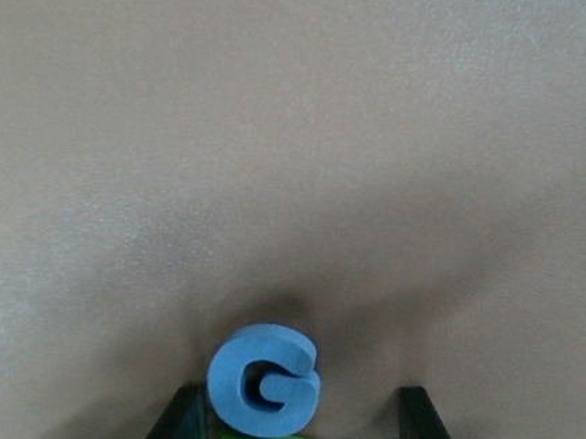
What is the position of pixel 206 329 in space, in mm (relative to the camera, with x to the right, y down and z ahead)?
(-25, 32, 156)

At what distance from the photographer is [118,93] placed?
0.148 metres

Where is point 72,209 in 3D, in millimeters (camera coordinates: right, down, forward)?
(-63, -3, 157)

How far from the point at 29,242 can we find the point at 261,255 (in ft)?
0.227

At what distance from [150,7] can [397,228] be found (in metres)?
0.087

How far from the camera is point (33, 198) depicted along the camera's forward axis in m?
0.158

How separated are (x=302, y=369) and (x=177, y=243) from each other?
49 mm

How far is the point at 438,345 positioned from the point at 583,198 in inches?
2.15

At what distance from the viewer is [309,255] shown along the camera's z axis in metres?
0.146

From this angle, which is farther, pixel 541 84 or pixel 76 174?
pixel 76 174

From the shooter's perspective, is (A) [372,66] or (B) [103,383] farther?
(B) [103,383]

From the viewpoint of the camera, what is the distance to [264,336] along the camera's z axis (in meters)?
0.145

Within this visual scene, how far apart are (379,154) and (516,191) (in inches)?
1.45

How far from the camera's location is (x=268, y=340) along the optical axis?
0.145 meters

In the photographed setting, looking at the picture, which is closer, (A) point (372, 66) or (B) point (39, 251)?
(A) point (372, 66)

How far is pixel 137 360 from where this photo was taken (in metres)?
0.162

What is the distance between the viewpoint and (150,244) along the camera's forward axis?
154mm

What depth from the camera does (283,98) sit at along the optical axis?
0.460 ft

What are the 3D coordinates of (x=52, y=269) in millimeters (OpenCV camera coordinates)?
(-70, 15, 161)

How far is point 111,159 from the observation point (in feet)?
0.498
